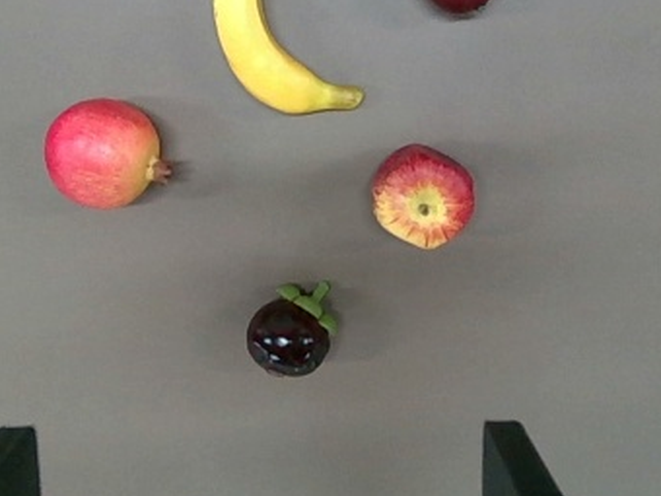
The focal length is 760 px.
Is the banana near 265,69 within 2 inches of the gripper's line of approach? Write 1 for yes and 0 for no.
0
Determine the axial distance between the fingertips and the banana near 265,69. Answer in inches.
~14.8 inches.
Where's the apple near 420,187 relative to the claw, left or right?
Right.
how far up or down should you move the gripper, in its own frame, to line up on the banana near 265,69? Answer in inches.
3.6 inches up.
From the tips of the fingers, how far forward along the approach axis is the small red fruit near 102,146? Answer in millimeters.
~353 millimeters.
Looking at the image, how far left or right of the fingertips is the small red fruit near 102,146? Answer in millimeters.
134 millimeters left.
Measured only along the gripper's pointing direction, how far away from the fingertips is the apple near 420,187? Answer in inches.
~13.5 inches.
